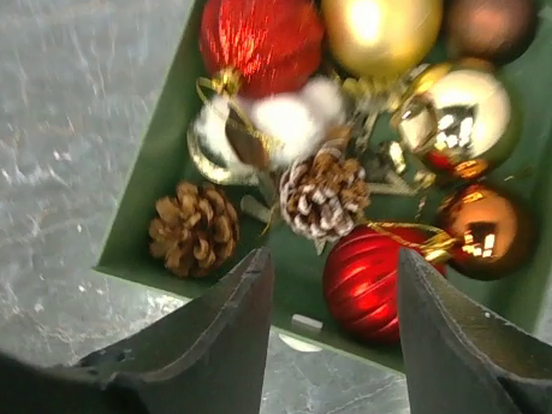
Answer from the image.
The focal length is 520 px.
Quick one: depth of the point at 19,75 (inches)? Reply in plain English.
The depth of the point at 19,75 is 12.2 in.
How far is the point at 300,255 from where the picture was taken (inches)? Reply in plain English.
The point at 300,255 lies at roughly 10.9 in from the camera.
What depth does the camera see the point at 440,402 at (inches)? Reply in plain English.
Seen from the camera, the point at 440,402 lies at a depth of 3.1 in.
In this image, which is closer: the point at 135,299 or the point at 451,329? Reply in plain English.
For the point at 135,299 versus the point at 451,329, closer to the camera is the point at 451,329.
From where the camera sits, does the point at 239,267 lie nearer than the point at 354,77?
Yes.
